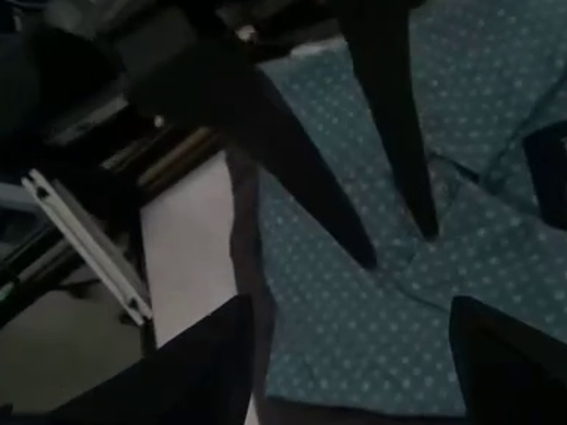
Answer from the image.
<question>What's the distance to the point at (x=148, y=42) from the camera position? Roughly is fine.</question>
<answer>roughly 0.12 meters</answer>
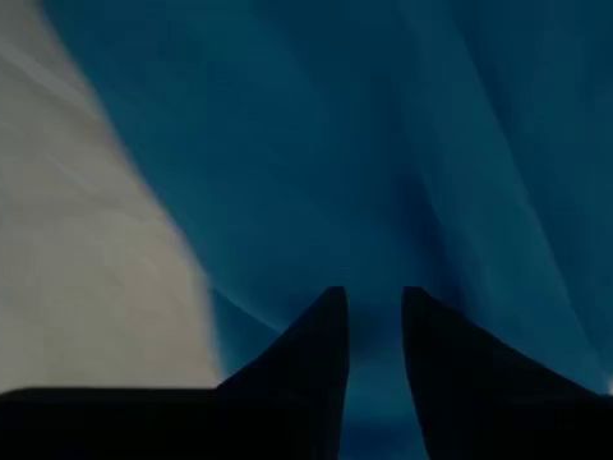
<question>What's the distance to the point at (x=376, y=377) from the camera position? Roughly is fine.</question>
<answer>roughly 0.14 meters</answer>
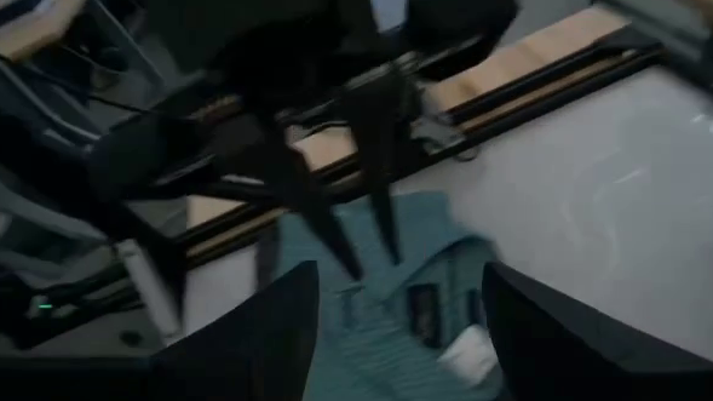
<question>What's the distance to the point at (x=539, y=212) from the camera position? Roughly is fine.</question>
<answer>roughly 0.44 meters</answer>
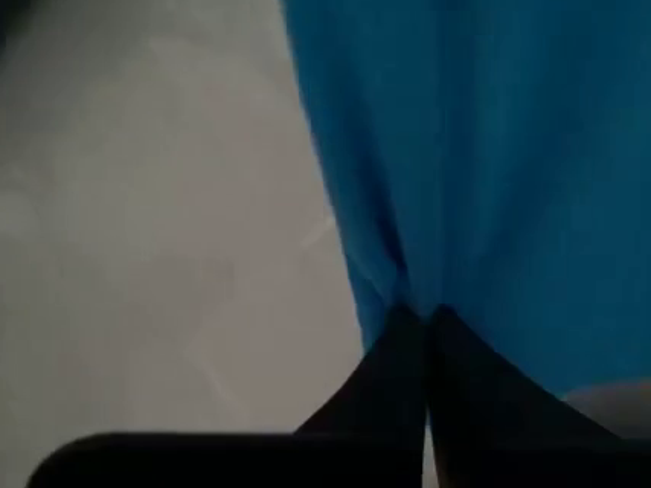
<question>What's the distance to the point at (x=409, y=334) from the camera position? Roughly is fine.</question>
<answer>roughly 0.09 meters</answer>
